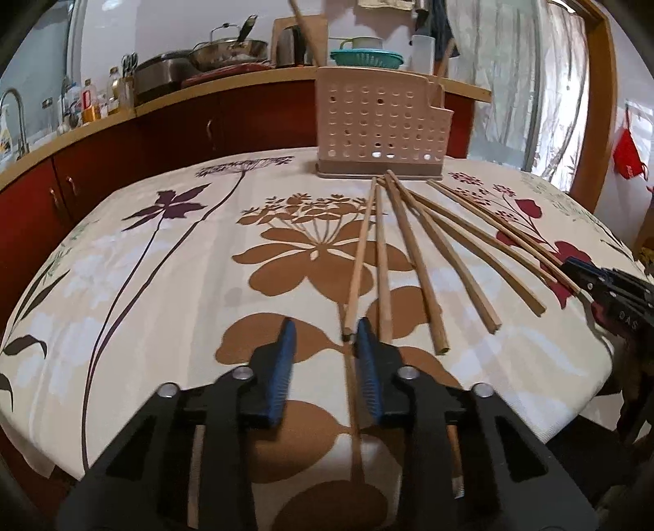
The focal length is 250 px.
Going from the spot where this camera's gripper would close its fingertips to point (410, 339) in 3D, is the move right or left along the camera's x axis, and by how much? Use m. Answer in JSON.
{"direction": "right", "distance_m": 0.046}

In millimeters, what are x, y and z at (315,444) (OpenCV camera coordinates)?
(-5, 75, 85)

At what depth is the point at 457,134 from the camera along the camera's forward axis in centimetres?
58.0

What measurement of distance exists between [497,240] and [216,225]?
0.27 m

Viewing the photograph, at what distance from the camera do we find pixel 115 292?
0.15 metres

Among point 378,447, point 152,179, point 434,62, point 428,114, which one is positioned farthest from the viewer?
point 434,62

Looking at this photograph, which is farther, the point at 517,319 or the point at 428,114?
the point at 428,114

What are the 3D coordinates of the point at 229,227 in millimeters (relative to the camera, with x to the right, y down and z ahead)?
(-89, -33, 218)

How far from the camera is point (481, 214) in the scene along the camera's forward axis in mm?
242

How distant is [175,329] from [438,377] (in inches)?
5.84

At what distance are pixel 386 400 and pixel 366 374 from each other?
0.02 meters

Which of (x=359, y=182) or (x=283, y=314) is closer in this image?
(x=283, y=314)

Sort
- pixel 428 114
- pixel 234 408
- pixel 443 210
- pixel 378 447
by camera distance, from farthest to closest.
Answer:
pixel 428 114 → pixel 443 210 → pixel 378 447 → pixel 234 408

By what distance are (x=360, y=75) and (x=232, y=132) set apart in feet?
1.81

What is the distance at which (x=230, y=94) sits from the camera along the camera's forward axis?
22.26 inches

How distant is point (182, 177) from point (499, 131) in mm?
1623

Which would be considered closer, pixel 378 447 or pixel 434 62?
pixel 378 447

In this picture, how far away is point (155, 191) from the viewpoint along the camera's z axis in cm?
32.3

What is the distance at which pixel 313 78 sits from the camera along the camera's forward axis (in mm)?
519

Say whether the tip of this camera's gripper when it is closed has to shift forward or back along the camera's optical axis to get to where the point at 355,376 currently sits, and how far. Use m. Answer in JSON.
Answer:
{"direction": "back", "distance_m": 0.019}

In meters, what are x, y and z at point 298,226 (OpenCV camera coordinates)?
(-0.025, -0.032, 0.218)

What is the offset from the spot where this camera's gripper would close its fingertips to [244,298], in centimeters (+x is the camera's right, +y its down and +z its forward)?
(-5.0, -1.3, 1.9)

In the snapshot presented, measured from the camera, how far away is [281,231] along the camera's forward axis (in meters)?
0.21

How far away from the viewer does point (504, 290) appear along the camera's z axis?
0.15m

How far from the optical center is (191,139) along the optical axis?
65.6 cm

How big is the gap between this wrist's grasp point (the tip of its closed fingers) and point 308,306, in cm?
2.0

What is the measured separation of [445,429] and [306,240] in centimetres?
16.9
